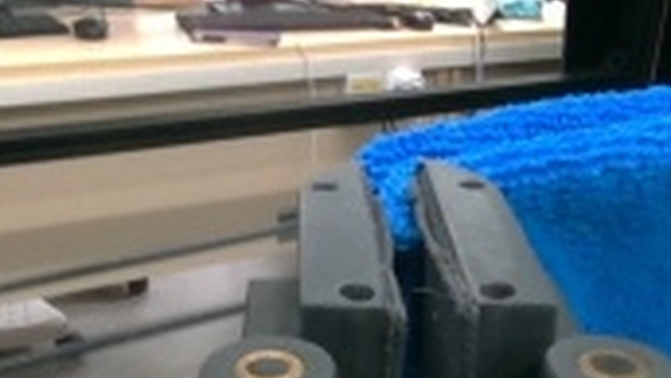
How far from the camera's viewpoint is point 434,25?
1.768m

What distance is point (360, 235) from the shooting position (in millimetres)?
93

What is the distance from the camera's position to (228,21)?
164.5 centimetres

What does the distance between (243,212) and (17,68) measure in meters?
0.507

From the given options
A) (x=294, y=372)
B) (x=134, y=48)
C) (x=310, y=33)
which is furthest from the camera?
(x=310, y=33)

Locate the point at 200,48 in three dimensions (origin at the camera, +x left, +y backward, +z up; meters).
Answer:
(0.234, -1.450, 0.243)

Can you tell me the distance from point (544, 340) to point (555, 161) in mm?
69

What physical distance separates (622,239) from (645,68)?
4.814ft

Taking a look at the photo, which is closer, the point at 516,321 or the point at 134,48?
the point at 516,321

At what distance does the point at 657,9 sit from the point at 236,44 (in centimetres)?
73.6

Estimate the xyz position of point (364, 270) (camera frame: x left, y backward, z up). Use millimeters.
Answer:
(-3, -85, -8)

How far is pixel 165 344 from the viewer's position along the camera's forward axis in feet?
6.273

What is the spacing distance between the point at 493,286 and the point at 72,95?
130.6 centimetres

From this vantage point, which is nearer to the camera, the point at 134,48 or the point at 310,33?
the point at 134,48

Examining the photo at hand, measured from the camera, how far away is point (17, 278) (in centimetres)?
141.3

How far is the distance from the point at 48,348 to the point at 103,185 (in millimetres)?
568

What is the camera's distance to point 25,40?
144.4 centimetres

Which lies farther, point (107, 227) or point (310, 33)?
point (310, 33)

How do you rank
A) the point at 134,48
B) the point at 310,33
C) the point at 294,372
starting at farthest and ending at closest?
the point at 310,33 → the point at 134,48 → the point at 294,372

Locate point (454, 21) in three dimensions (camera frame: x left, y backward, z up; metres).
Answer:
(-0.253, -1.823, 0.360)

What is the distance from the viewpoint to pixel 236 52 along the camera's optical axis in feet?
4.808

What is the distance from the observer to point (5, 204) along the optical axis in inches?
53.70

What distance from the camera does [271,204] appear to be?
163.1 centimetres
